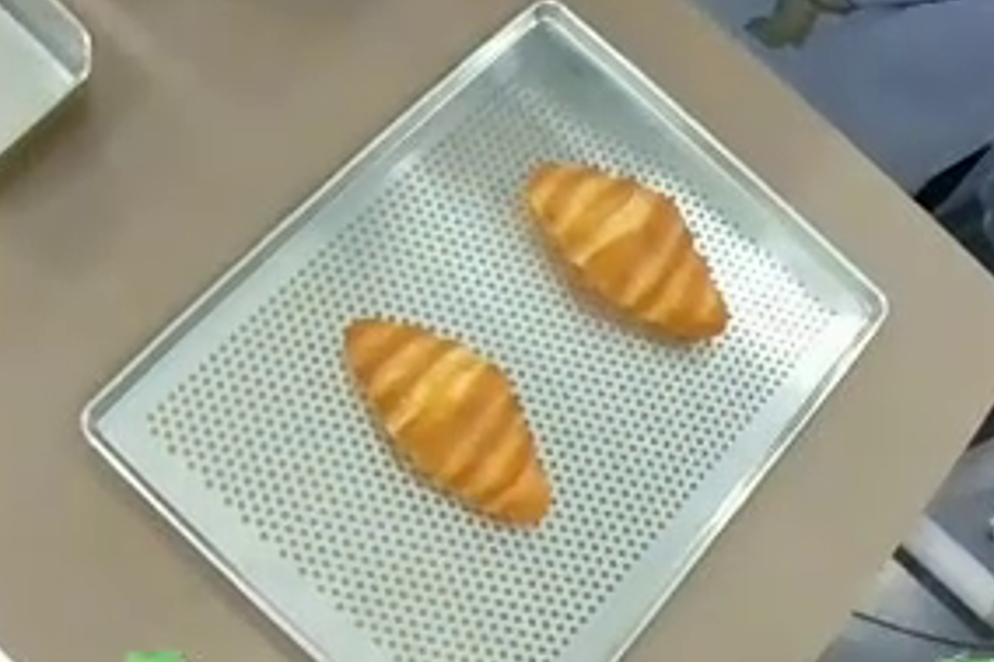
**Question:** How about the bread @ column 449, row 411, does it exceed 3cm across?
**Answer:** Yes.

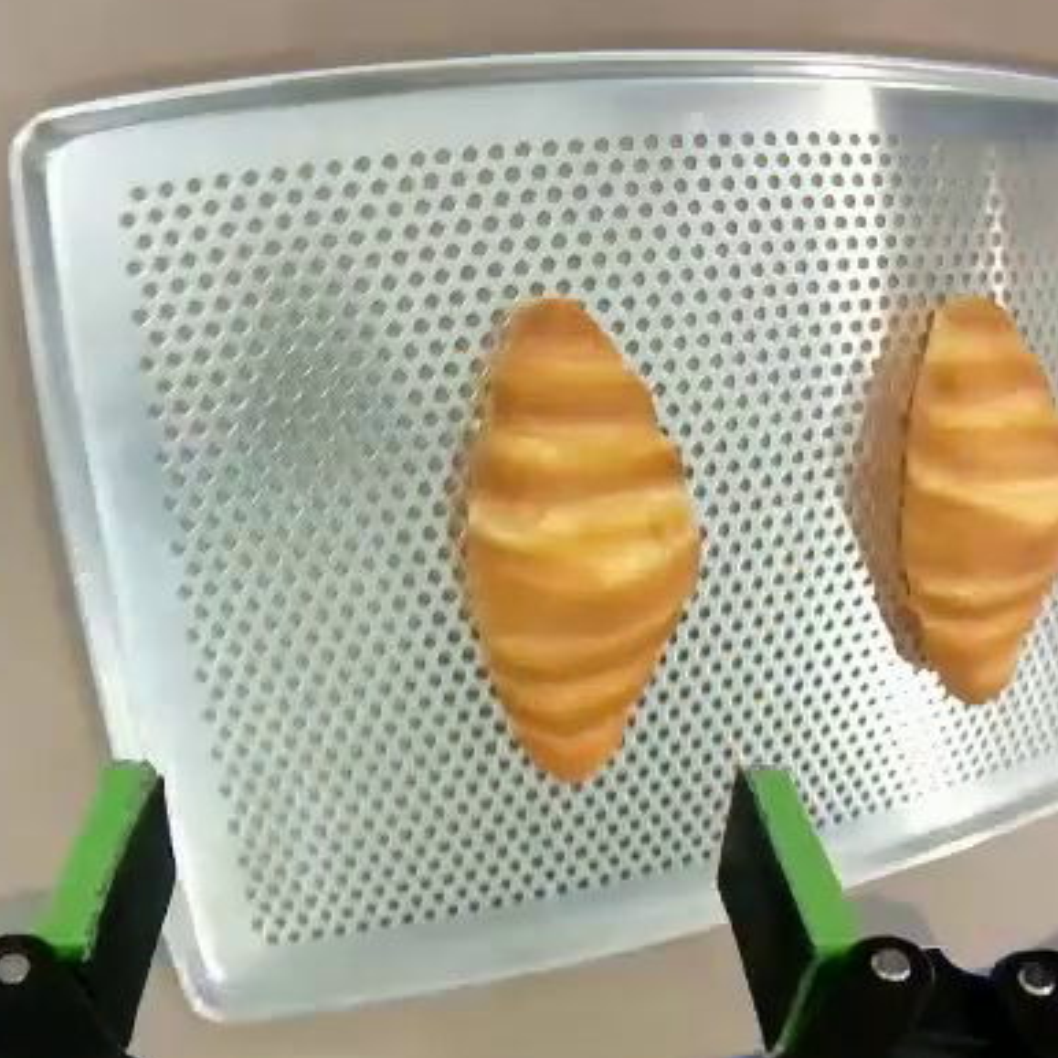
**Question:** How about the croissant @ column 585, row 541, does it exceed 5cm across?
**Answer:** Yes.

